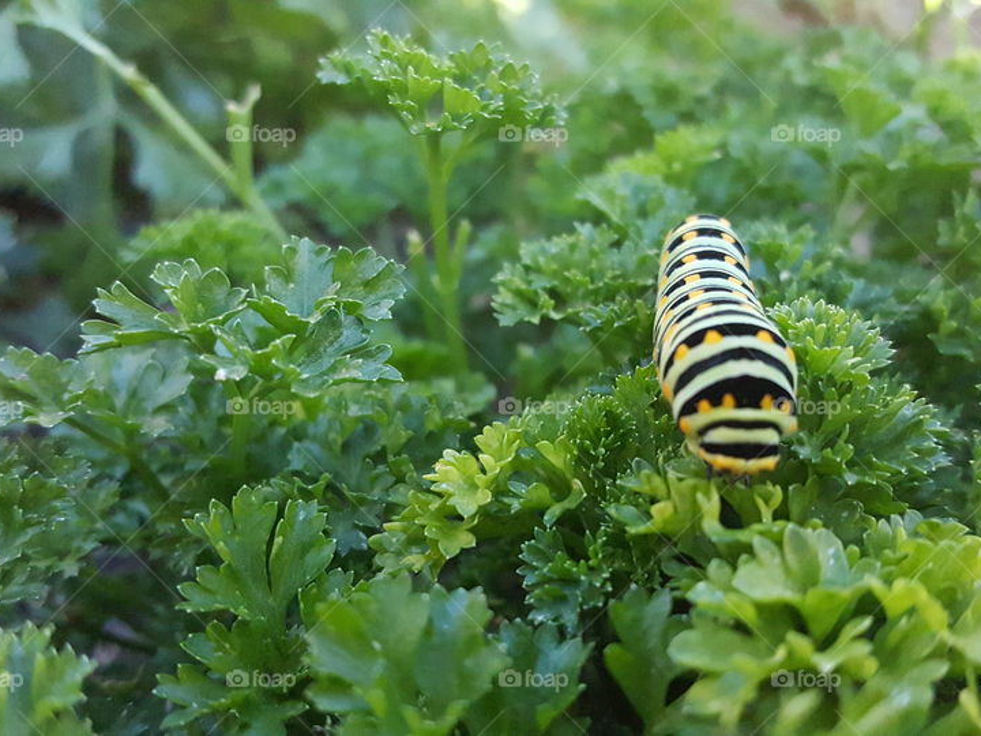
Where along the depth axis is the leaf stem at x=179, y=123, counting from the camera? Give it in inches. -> Estimated at 6.1 in.
